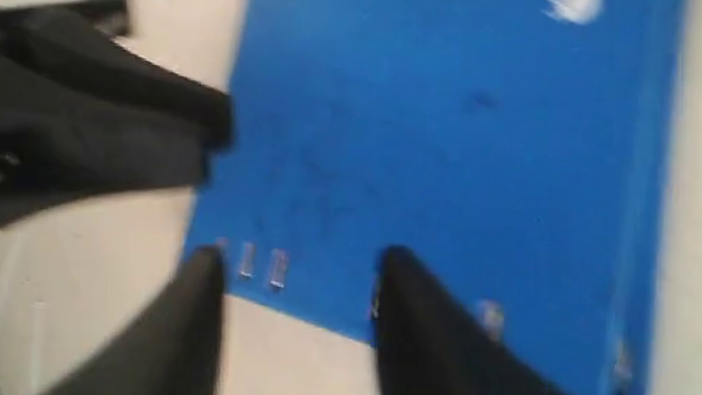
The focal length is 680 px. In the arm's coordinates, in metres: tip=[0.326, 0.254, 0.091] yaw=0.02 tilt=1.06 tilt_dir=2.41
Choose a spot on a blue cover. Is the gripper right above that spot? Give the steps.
Blue cover: at (457, 72)
Spot straight below the gripper: (563, 304)
Gap right in the image ≈ -0.029 m
Gap up in the image ≈ 0.069 m
Image right, in the arm's axes = (cos(yaw), sin(yaw)) = (cos(0.02), sin(0.02)) = (1.000, 0.020)
Image up, in the arm's axes = (-sin(yaw), cos(yaw)) = (-0.020, 1.000)
Move = gap right * image right + gap up * image up = -0.029 * (1.000, 0.020) + 0.069 * (-0.020, 1.000) = (-0.030, 0.068) m
Goal = tip + move = (0.326, 0.254) + (-0.030, 0.068) = (0.296, 0.322) m
Distance to move = sqrt((-0.030)^2 + 0.068^2) = 0.074 m
Lined up (within 0.02 m)? 0.074 >= 0.02, so no
